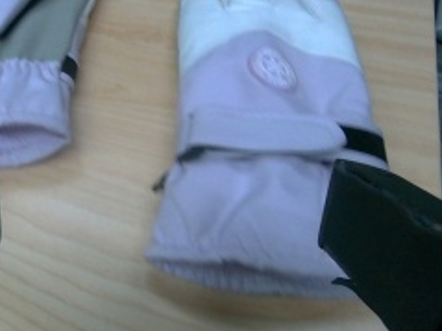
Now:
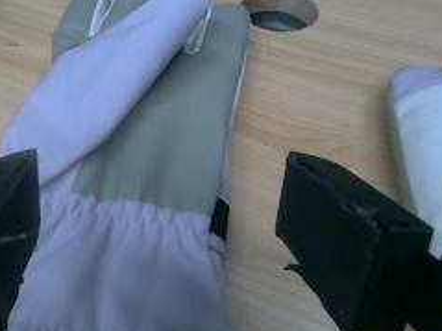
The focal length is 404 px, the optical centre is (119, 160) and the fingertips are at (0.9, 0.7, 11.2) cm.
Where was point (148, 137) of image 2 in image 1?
[27, 30]
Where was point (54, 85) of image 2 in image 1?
out of view
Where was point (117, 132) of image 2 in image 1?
[8, 30]
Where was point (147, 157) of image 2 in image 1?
[25, 39]
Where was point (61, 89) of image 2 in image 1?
out of view
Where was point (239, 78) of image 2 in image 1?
out of view
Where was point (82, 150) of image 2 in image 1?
out of view
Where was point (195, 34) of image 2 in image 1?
out of view
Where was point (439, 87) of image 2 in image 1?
out of view
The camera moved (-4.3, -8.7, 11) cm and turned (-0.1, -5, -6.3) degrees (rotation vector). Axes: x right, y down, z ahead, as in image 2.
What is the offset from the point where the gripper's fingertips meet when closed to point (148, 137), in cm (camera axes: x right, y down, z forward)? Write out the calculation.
In image 1: (27, 30)
Lens distortion: small
With the camera's turn undone = (27, 30) rotated by (0.1, 5, 6.3) degrees = (78, 24)
Parallax in y = 24 - 137 = -113 px
Pixels from centre = 24 - 160 = -136 px
Depth = (focal length × move down - pixels from centre × move ahead) / parallax = (404 × (-8.7) - (-136) × 11) / (-113) = (-3514.8 - (-1496)) / (-113) = -2018.8 / (-113) = 17.9 cm
Right of the camera = (x - centre x) × depth / focal length = (148 - 119) × 17.9 / 404 = 1.3 cm
Down from the camera = (y - centre y) × depth / focal length = (137 - 160) × 17.9 / 404 = -1.0 cm
Offset = (right, down, depth) - fingertips = (1.3, -1.0, 17.9) - (0.9, 0.7, 11.2) = (0.4, -1.7, 6.7) cm
Between the fingers? no
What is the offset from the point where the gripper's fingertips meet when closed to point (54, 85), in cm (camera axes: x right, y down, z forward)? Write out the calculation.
In image 1: out of view, so can't triangulate
Estimated depth ≈ 18.9 cm
Right of the camera = (x - centre x) × depth / focal length = (54 - 119) × 18.9 / 404 = -3.0 cm
Down from the camera = (y - centre y) × depth / focal length = (85 - 160) × 18.9 / 404 = -3.5 cm
Offset = (right, down, depth) - fingertips = (-3.0, -3.5, 18.9) - (0.9, 0.7, 11.2) = (-3.9, -4.2, 7.7) cm
Between the fingers? no
